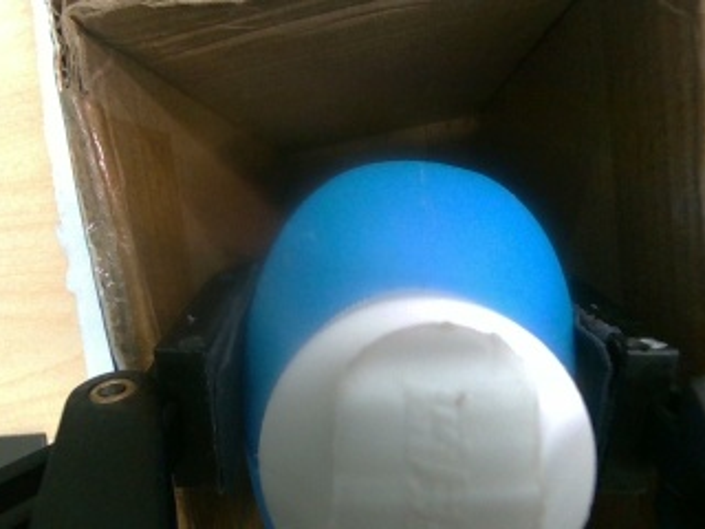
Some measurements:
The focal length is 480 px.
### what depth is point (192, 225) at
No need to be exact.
10 cm

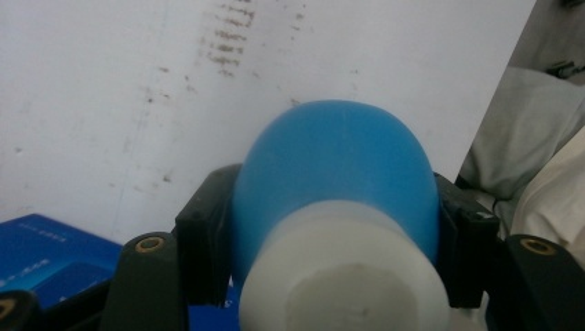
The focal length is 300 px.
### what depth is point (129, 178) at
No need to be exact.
29 cm

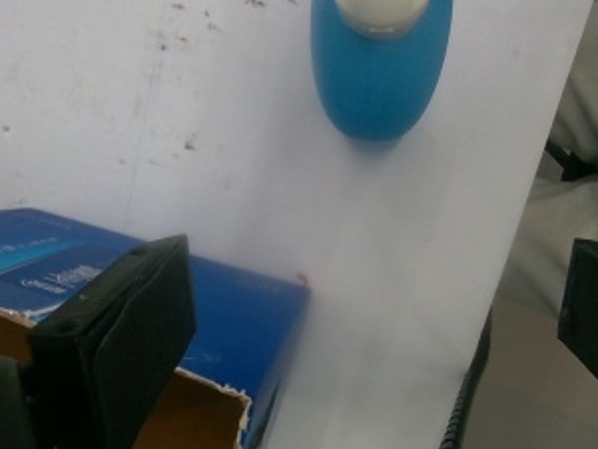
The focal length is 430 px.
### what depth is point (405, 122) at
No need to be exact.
17 cm

